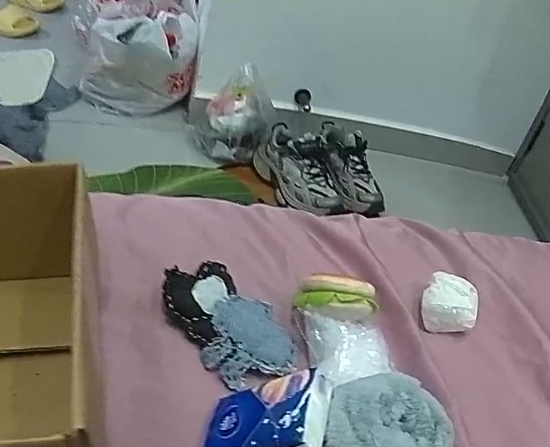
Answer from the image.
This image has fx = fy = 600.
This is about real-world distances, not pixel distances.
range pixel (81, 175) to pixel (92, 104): 1.16 meters
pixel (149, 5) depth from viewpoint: 1.37 meters
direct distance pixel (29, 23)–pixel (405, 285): 1.61 meters
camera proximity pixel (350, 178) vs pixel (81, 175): Pixel (81, 175)
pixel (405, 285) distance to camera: 0.47 meters
